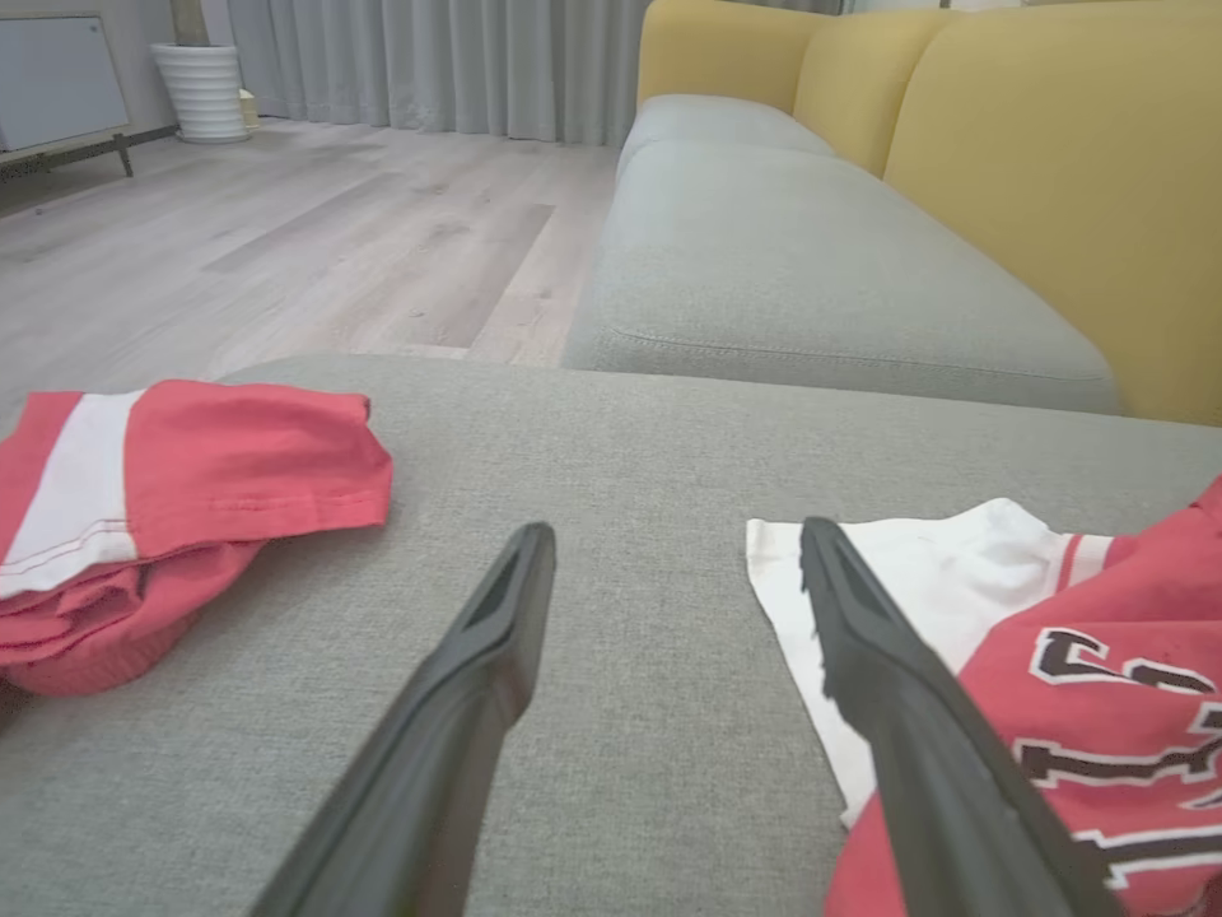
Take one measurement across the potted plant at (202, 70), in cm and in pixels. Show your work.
Actual size ~ 30.2 cm
Edges: (162, 77), (236, 66)
Size in pixels = sqrt((236 - 162)**2 + (77 - 66)**2) = 75 px
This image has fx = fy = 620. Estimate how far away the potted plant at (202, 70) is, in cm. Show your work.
Distance = focal length * actual size / size in pixels = 620 * 30.2 / 75 = 249.7 cm
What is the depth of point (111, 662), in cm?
19.2
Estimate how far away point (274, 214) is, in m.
1.85
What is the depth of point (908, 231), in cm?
84.9
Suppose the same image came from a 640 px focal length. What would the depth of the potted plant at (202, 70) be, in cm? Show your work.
Distance = focal length * actual size / size in pixels = 640 * 30.2 / 75 = 257.7 cm
